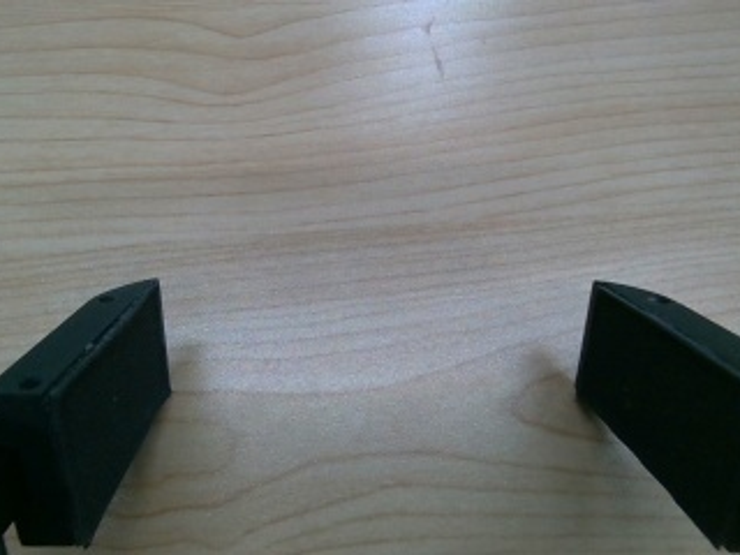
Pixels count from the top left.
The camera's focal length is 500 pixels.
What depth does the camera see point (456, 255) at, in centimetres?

Around 13.0 centimetres.

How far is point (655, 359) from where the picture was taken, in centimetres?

Around 8.0 centimetres.

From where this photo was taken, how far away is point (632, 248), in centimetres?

Around 13.6 centimetres.

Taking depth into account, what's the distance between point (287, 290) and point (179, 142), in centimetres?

Around 5.8 centimetres.

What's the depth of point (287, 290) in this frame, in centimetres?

Around 12.1 centimetres.

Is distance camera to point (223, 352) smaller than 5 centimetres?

No.

